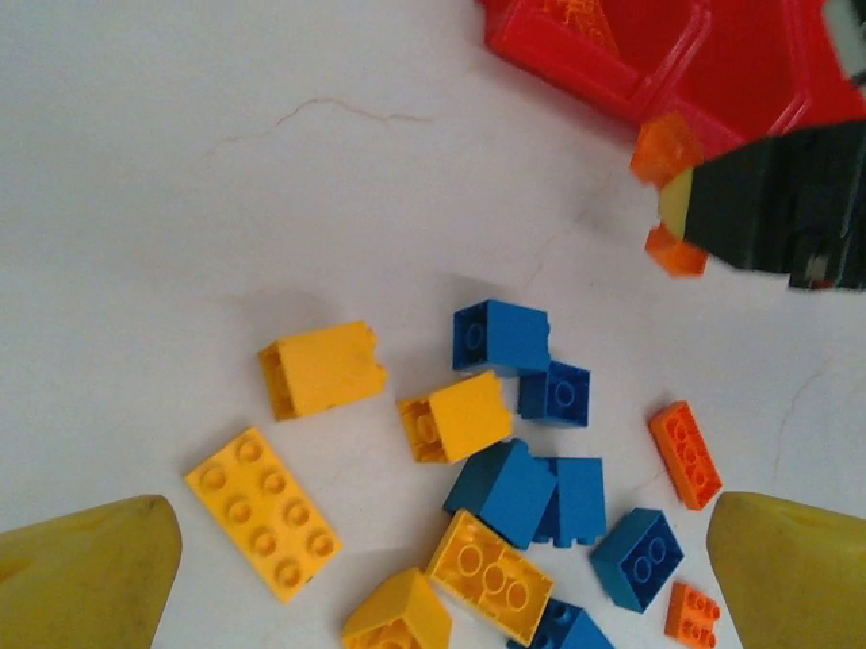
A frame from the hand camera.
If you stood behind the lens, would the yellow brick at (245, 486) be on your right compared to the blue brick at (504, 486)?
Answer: No.
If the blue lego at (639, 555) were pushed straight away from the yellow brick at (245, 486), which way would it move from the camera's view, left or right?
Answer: Right.
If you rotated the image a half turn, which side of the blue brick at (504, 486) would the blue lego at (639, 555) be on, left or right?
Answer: Left.
